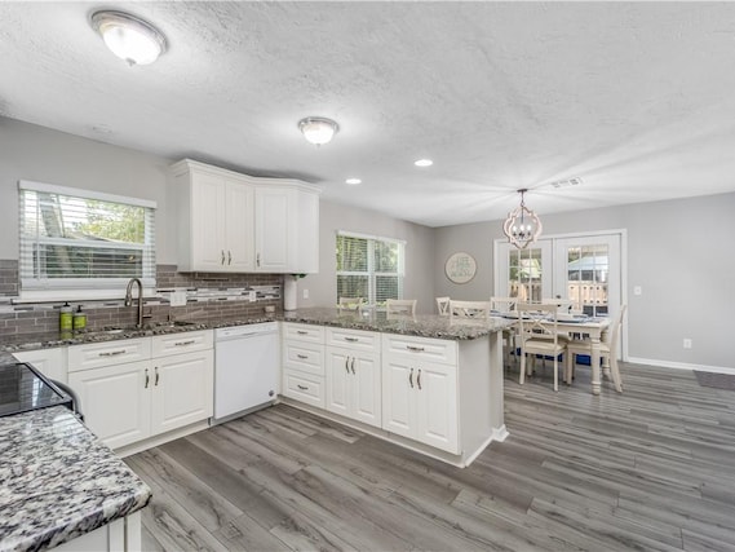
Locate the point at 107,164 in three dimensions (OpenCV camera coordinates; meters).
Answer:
(-2.11, -0.90, 2.89)

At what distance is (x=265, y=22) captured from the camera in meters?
1.54

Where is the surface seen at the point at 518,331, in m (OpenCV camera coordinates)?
(1.79, 0.66, 4.14)

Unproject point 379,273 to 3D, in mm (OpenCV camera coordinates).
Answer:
(196, -41, 5877)

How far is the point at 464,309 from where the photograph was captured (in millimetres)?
4013

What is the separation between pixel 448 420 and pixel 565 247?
4.45 metres

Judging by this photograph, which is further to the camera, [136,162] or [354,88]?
[136,162]

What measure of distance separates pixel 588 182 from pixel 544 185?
1.48ft

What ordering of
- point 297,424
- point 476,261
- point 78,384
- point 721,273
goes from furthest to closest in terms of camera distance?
point 476,261 > point 721,273 > point 297,424 > point 78,384

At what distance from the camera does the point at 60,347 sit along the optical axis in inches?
87.4

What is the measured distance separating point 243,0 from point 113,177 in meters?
2.21

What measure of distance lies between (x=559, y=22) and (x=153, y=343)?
3108 mm

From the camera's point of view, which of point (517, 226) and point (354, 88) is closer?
point (354, 88)

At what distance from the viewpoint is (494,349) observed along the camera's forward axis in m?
2.77

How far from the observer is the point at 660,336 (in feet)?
16.0

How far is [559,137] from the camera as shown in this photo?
2.75 metres

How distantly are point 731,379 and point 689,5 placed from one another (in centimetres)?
469

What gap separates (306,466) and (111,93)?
8.60ft

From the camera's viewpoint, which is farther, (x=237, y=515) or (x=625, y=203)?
(x=625, y=203)

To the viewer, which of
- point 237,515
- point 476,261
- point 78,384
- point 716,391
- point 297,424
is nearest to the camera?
point 237,515

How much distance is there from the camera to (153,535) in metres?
1.73

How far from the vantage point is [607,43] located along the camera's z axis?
166 centimetres

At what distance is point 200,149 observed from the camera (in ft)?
9.93
